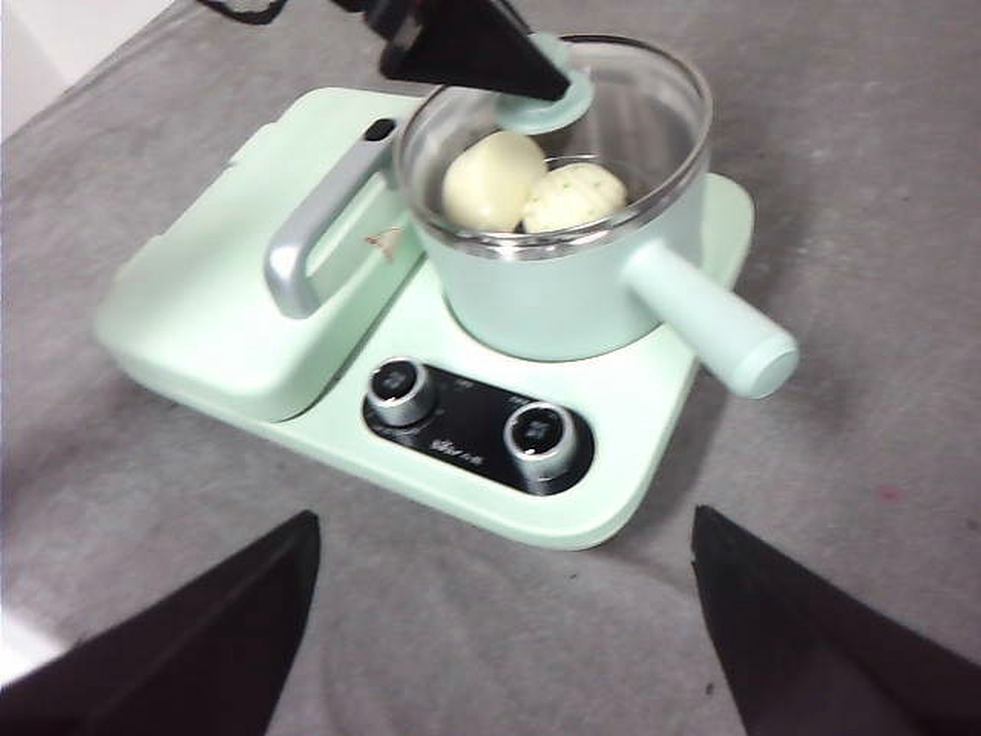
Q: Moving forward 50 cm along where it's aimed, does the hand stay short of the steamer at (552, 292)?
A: No.
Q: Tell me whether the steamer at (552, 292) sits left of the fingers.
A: No.
